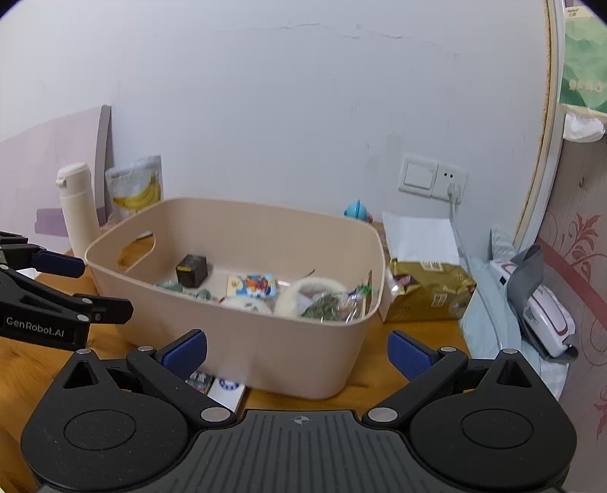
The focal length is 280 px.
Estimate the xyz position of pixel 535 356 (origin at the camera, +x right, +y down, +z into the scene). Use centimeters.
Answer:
(42.1, 16.3, 36.1)

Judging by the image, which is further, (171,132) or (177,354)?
(171,132)

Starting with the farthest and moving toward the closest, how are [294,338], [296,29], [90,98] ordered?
[90,98] → [296,29] → [294,338]

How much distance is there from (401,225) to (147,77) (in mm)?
695

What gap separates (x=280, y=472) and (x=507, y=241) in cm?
83.2

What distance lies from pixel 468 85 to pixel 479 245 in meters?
0.428

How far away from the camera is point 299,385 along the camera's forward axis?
9.02 inches

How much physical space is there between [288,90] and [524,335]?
0.689 meters

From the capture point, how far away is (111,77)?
20.09 inches

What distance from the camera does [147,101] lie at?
0.555m

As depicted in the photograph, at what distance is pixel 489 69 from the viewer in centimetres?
43.4

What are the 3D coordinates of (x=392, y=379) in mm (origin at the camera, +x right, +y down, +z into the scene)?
(99, 123, 280)

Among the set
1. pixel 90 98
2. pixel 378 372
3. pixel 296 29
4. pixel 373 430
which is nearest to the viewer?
pixel 373 430

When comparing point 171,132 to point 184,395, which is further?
point 171,132

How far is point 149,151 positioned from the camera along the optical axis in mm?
628

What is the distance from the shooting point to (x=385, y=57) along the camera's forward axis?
0.472 metres

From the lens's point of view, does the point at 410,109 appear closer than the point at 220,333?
No

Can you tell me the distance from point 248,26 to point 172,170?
1.344ft

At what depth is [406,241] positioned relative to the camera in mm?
388

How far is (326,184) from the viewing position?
644 mm

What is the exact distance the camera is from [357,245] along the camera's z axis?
345 mm

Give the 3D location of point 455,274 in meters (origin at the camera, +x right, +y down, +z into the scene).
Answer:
(0.215, 0.011, 0.354)

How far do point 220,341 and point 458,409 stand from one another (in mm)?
188
